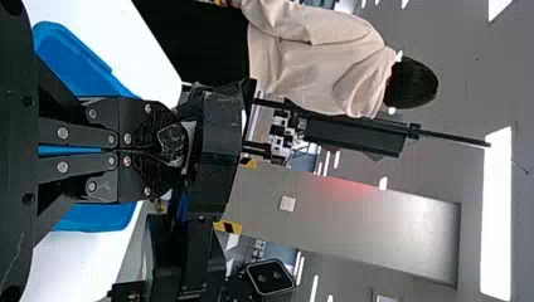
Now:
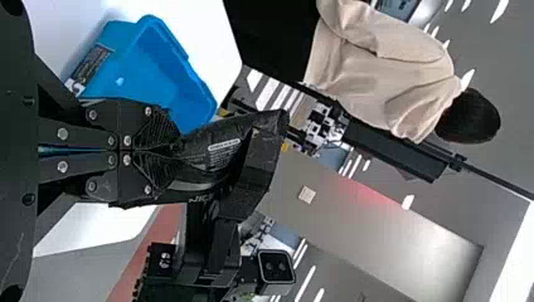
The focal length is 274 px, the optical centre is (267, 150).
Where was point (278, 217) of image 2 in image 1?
[267, 233]
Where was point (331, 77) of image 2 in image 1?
[276, 76]
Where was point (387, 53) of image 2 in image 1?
[320, 39]
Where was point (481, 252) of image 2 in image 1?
[460, 209]
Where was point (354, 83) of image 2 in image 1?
[299, 76]
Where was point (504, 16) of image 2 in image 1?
[411, 1]
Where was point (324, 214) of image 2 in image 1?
[309, 217]
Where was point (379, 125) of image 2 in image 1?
[334, 111]
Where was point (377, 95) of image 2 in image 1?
[323, 81]
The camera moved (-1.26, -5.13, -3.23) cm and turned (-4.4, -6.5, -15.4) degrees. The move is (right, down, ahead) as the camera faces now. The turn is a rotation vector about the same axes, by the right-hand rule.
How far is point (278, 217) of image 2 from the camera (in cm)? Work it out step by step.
In image 1: (267, 233)
Lens distortion: small
With the camera's turn undone = (267, 233) rotated by (4.4, 6.5, 15.4) degrees = (279, 212)
Shift in y = 212 − 217 = -5 px, too small to triangulate
Depth ≈ 264.8 cm
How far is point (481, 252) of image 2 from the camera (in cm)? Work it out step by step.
In image 1: (460, 209)
Lens distortion: small
With the camera's turn undone = (460, 209) rotated by (4.4, 6.5, 15.4) degrees = (483, 248)
Shift in y = 248 − 252 = -4 px, too small to triangulate
Depth ≈ 242.1 cm
